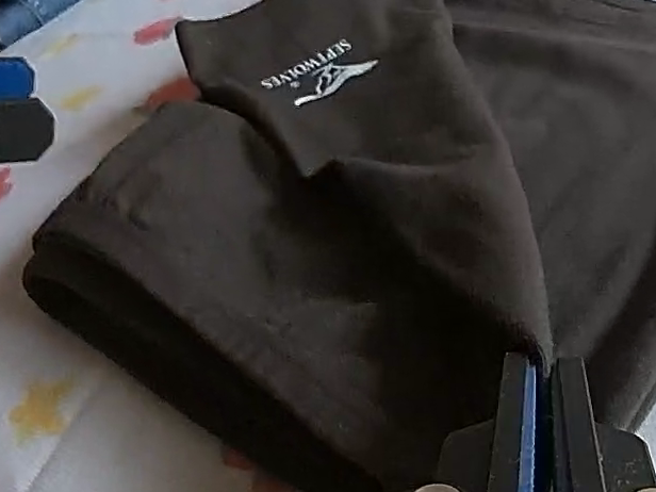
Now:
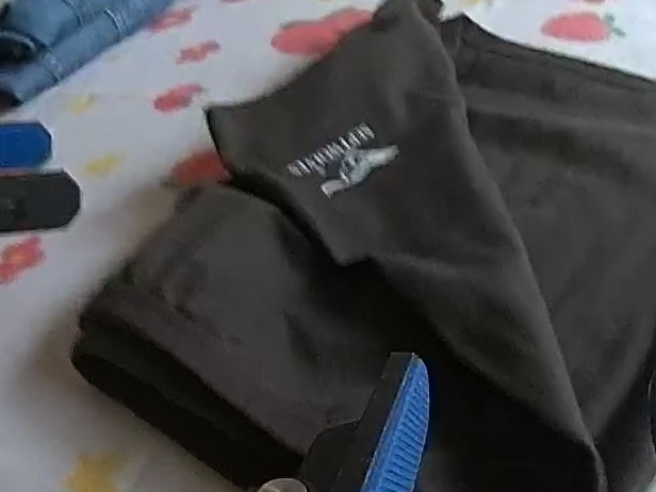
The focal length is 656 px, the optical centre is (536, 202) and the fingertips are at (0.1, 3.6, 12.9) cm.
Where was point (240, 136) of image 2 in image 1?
[209, 50]
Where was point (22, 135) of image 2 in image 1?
[1, 69]
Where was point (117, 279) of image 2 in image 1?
[73, 195]
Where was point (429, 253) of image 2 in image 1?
[400, 158]
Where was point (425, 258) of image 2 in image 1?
[395, 162]
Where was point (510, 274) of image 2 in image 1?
[490, 179]
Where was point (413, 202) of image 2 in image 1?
[388, 110]
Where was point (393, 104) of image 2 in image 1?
[375, 21]
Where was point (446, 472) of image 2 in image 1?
[411, 400]
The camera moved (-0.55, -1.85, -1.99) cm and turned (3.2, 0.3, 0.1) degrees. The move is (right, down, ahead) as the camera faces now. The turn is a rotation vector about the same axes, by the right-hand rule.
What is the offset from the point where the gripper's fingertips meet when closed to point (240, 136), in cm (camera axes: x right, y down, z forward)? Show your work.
Same point in image 1: (209, 50)
Lens distortion: too large to triangulate
Estimated depth ≈ 26.4 cm
Right of the camera ≈ -12.9 cm
Down from the camera ≈ -2.9 cm
Offset = (right, down, depth) − fingertips = (-12.9, -2.9, 26.4) − (0.1, 3.6, 12.9) = (-13.0, -6.5, 13.5) cm
If I closed now, would that point be between the fingertips? no
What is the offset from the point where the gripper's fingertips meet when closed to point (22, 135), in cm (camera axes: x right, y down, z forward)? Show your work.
Same point in image 1: (1, 69)
Lens distortion: too large to triangulate
Estimated depth ≈ 20.0 cm
Right of the camera ≈ -20.4 cm
Down from the camera ≈ -2.7 cm
Offset = (right, down, depth) − fingertips = (-20.4, -2.7, 20.0) − (0.1, 3.6, 12.9) = (-20.5, -6.3, 7.1) cm
If I closed now, would that point be between the fingertips? no
